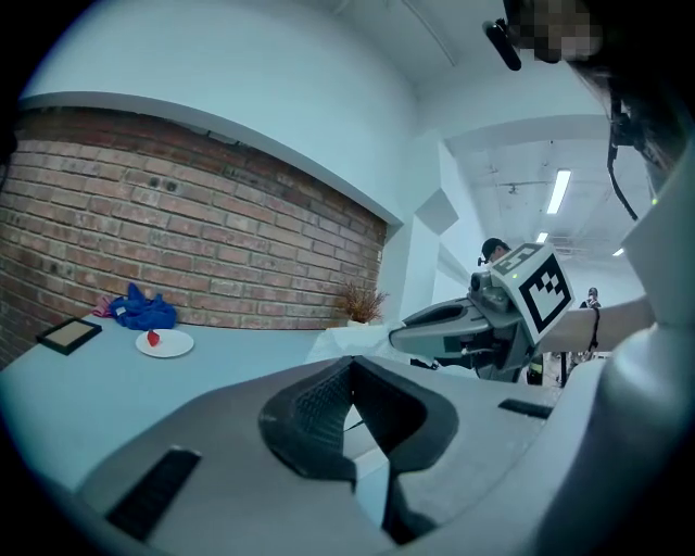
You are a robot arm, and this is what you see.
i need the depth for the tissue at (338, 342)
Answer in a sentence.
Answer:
Along the camera's viewing axis, the tissue at (338, 342) is 15.6 centimeters out.
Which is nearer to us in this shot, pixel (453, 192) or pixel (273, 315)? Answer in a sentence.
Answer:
For pixel (453, 192) versus pixel (273, 315), closer to the camera is pixel (273, 315).
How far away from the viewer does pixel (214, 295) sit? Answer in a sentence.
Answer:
In camera coordinates, pixel (214, 295) has a depth of 47.5 centimeters.
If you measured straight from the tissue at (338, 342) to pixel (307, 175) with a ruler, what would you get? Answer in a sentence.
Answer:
Between the tissue at (338, 342) and pixel (307, 175), the distance is 74.9 centimeters.
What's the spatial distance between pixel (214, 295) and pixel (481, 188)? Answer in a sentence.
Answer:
The segment joining pixel (214, 295) and pixel (481, 188) has a length of 363.7 centimeters.
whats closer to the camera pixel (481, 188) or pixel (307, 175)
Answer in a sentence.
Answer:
Of pixel (481, 188) and pixel (307, 175), the lower depth value goes to pixel (307, 175).
